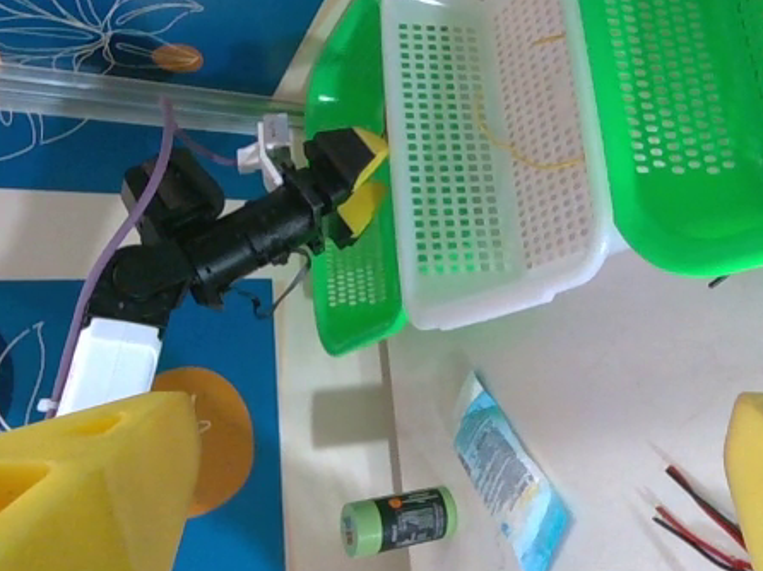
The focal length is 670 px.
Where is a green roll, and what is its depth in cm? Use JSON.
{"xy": [397, 522], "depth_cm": 64.9}
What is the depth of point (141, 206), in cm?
54.3
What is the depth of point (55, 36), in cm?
75.3
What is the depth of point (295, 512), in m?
0.781
